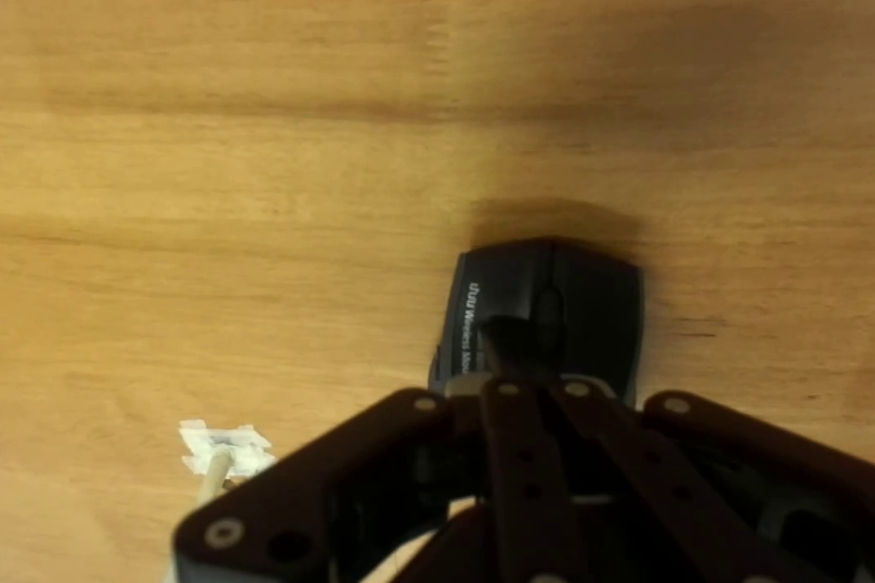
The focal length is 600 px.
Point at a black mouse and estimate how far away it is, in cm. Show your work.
Position in the image: (603, 318)
Opposite edges: (445, 311), (644, 325)
Size in pixels = √((644 − 445)² + (325 − 311)²) = 199 px
Real size ≈ 5.6 cm
Distance = focal length × real size / size in pixels = 600 × 5.6 / 199 = 16.9 cm
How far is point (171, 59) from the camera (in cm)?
16.9
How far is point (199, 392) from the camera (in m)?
0.25
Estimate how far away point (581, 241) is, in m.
0.18
